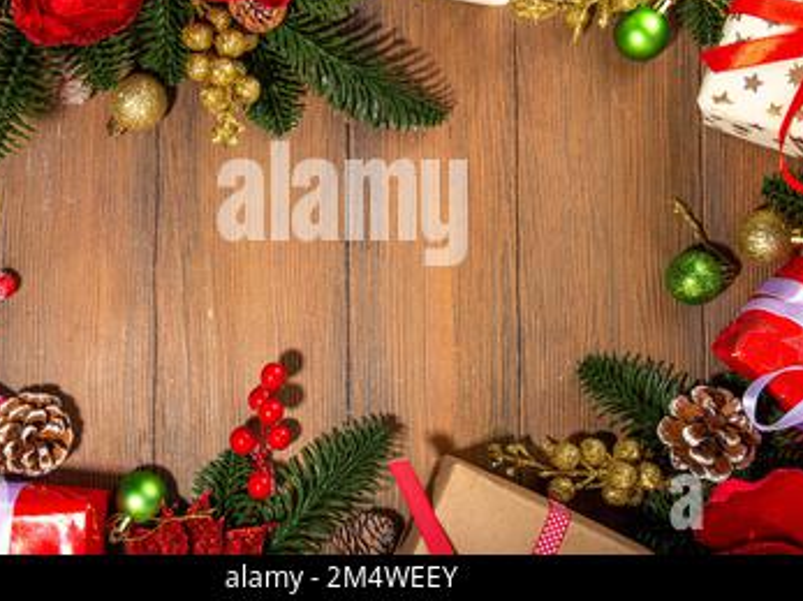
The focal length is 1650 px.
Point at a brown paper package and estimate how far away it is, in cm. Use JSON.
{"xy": [505, 518], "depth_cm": 78.2}
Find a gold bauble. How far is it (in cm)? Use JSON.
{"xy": [137, 105], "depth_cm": 79.6}
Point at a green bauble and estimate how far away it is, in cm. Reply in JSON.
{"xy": [700, 276], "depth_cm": 79.7}
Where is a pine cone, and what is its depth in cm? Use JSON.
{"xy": [709, 433], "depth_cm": 78.4}
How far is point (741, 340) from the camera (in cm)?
77.8
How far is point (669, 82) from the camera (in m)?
0.827
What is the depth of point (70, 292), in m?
0.828
